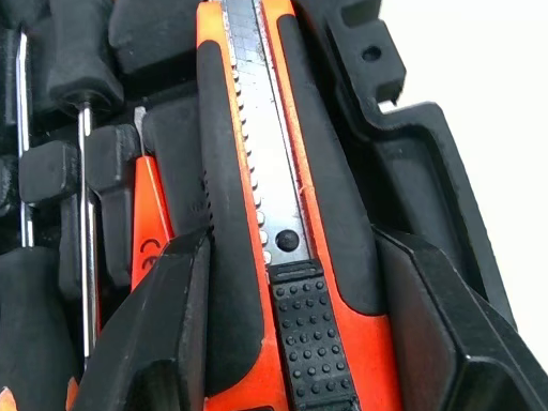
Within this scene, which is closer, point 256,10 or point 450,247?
point 450,247

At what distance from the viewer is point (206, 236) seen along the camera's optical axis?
0.097 meters

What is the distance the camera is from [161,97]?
0.132 metres

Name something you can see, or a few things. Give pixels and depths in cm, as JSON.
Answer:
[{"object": "orange-black knife", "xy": [256, 176], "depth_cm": 10.5}]

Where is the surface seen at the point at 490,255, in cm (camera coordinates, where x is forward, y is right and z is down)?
(8.2, 4.2, 1.0)

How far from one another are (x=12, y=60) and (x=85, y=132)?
54mm

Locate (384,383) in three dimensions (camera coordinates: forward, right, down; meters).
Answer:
(0.082, 0.021, 0.034)

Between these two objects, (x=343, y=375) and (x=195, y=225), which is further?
(x=195, y=225)

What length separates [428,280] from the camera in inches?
2.98

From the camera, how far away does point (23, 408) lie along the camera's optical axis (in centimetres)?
9.7

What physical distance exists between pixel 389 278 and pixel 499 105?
64mm

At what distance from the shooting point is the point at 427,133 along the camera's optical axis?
0.321 ft

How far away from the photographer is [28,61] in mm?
147

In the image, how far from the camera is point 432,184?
3.78 inches

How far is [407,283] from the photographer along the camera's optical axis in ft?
0.266

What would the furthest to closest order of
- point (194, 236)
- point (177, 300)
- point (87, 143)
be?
point (87, 143) → point (194, 236) → point (177, 300)

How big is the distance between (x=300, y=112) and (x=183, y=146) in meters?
0.031
